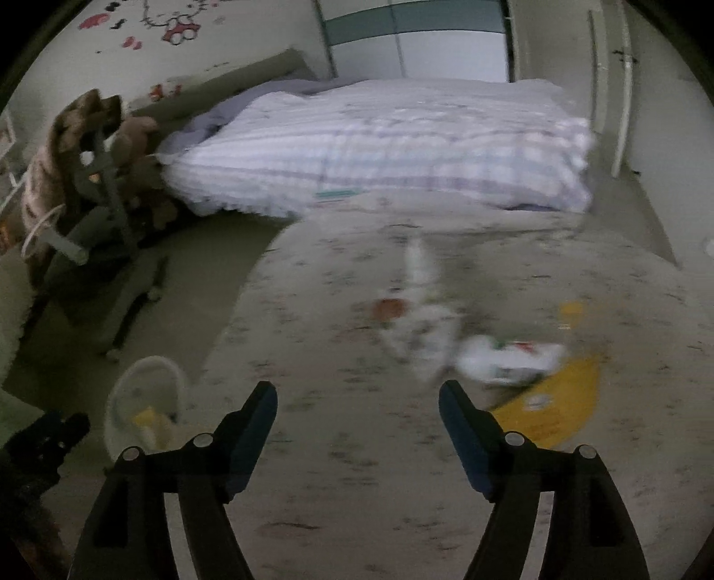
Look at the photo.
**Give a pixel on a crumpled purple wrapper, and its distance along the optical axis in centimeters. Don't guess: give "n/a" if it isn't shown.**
n/a

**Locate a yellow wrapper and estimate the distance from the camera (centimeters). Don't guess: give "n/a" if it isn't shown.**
(554, 410), 16.0cm

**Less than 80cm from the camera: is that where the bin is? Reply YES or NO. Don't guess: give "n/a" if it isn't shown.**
YES.

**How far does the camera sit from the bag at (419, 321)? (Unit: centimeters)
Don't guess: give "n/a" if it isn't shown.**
23.0cm.

